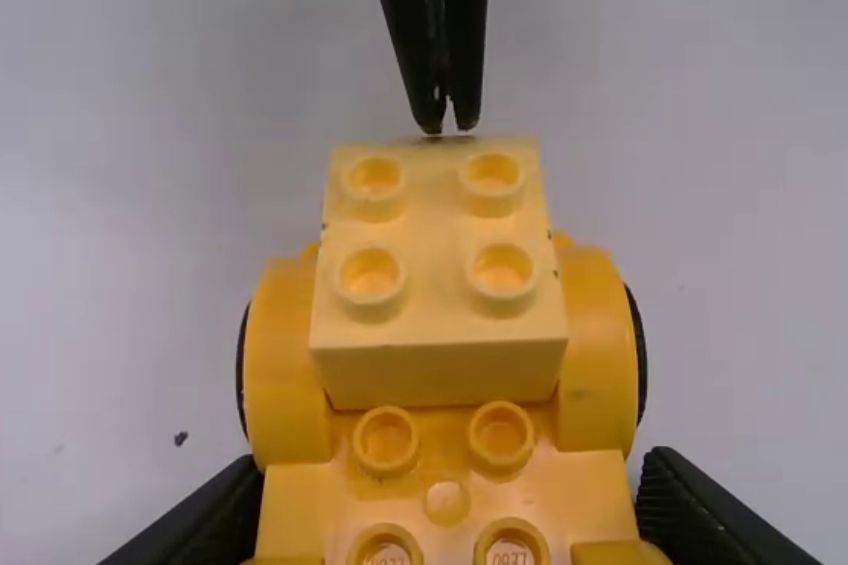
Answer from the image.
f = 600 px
What does the pale yellow block measure across (cm)? A rough figure will do. -> 3
Give me the depth of the pale yellow block. In cm, please. A rough figure will do. -> 8
